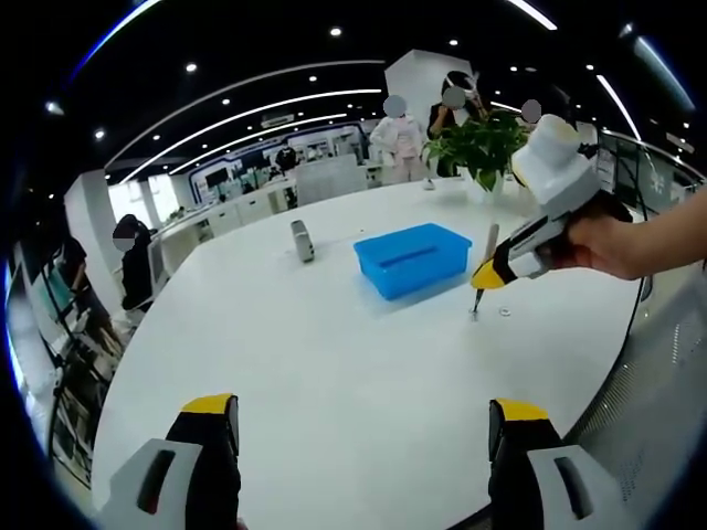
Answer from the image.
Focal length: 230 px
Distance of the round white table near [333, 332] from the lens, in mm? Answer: 303 mm
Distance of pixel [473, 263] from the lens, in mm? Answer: 390 mm
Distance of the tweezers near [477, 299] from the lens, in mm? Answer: 272 mm
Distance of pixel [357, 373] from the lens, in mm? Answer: 242 mm
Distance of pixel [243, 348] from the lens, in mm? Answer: 298 mm
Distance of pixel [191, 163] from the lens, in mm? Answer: 3950 mm
